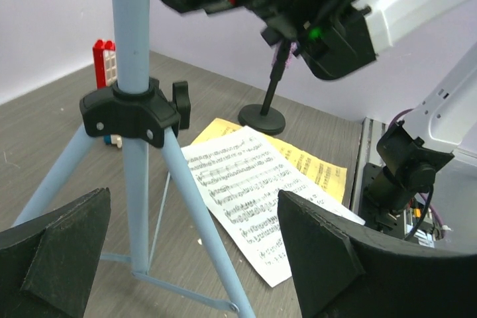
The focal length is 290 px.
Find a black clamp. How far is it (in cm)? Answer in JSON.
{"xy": [126, 115], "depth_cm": 17.5}
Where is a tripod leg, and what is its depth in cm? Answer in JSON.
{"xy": [177, 165], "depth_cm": 18.6}
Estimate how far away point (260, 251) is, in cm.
40.9
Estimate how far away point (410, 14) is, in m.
0.285
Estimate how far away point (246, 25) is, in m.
0.747
